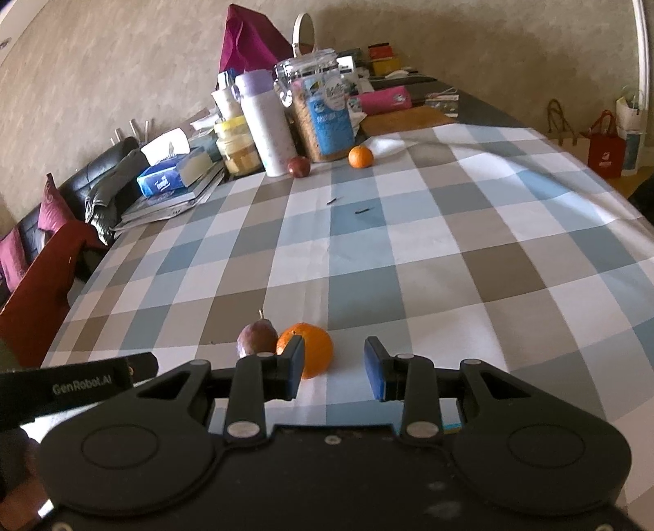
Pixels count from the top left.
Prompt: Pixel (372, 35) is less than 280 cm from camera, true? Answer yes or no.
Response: yes

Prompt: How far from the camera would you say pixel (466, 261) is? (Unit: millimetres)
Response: approx. 259 mm

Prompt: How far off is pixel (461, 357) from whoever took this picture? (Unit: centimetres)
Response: approx. 19.4 cm

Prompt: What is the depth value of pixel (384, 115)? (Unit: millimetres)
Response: approx. 582 mm

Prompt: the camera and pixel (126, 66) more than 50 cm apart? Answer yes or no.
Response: yes

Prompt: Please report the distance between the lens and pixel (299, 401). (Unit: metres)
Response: approx. 0.201 m

